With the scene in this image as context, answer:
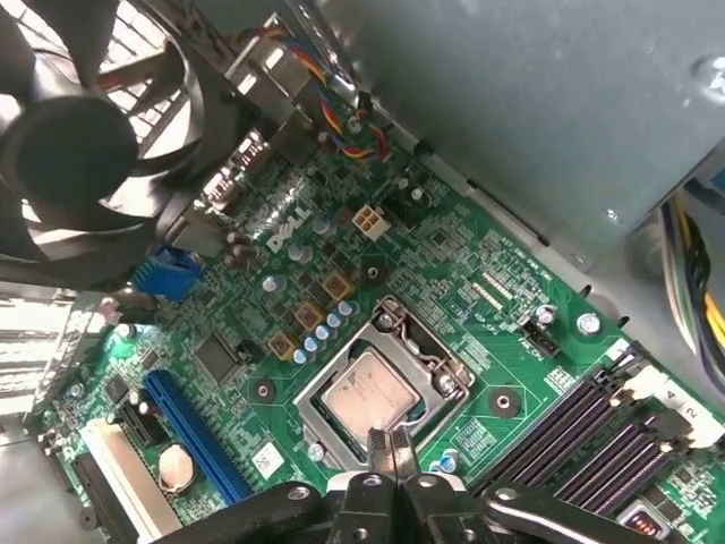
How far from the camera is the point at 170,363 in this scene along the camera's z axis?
228mm

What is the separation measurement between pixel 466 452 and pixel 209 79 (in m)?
0.165

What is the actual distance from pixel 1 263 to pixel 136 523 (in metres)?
0.134

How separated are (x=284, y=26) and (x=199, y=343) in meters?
0.151

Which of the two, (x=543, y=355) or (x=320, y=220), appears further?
(x=320, y=220)

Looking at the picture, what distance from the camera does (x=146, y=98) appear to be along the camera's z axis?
0.467 ft

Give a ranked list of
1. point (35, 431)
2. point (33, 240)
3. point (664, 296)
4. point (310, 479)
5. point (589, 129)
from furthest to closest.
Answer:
point (35, 431)
point (310, 479)
point (664, 296)
point (33, 240)
point (589, 129)

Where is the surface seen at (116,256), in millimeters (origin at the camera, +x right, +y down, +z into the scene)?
(-93, -8, 167)

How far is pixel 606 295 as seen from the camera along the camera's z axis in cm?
17.6

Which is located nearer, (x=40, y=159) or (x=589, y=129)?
(x=589, y=129)

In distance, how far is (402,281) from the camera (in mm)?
194

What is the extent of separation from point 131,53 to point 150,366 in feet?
0.491

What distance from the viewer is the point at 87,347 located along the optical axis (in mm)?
242

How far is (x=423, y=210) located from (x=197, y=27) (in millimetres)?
109

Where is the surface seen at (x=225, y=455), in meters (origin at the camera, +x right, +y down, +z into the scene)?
(-0.064, 0.083, 0.210)

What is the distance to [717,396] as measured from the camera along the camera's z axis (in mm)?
154

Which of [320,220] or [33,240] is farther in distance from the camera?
[320,220]

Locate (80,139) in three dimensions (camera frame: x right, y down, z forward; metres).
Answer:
(-0.080, -0.039, 0.125)

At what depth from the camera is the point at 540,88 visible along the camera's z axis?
0.084 meters

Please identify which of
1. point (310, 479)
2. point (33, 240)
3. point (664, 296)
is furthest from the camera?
point (310, 479)

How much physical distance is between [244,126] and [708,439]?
18.4 centimetres

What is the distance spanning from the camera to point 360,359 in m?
0.189

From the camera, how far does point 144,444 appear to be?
0.214 m
